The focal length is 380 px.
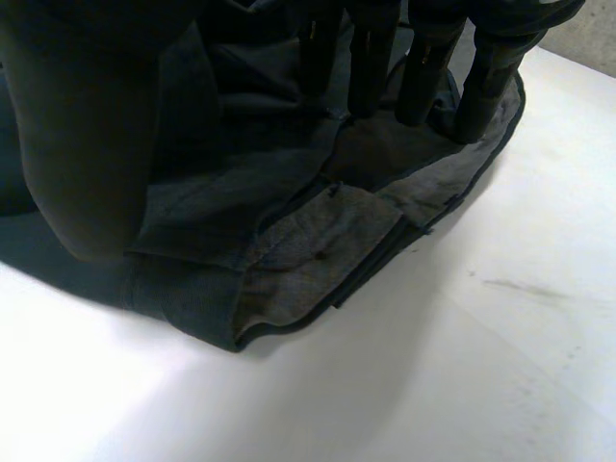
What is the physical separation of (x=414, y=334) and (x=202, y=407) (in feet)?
0.272

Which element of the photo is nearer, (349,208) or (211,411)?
(211,411)

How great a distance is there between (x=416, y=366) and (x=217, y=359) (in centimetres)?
7.3

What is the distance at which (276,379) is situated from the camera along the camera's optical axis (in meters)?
0.132

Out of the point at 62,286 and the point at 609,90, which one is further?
the point at 609,90

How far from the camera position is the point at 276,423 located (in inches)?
4.86

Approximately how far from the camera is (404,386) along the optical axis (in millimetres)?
136

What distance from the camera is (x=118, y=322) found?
0.459 ft

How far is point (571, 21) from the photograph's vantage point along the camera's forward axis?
1.689 feet

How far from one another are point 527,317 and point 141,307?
0.160m

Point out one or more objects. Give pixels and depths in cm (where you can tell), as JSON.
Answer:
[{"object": "grey inner band", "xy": [323, 250]}, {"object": "dark garment", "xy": [222, 183]}, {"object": "white table", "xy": [472, 375], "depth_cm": 14.2}]

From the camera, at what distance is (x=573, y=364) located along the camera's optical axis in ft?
0.494

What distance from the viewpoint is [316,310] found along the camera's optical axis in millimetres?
147

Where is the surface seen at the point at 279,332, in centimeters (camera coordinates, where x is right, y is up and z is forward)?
(-0.9, -3.8, 13.9)

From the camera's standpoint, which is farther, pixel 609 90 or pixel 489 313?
pixel 609 90

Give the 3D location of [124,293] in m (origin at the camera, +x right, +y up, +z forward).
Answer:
(-0.067, -0.024, 0.140)

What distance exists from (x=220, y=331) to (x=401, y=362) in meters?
0.068

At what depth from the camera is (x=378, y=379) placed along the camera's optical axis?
0.447 ft
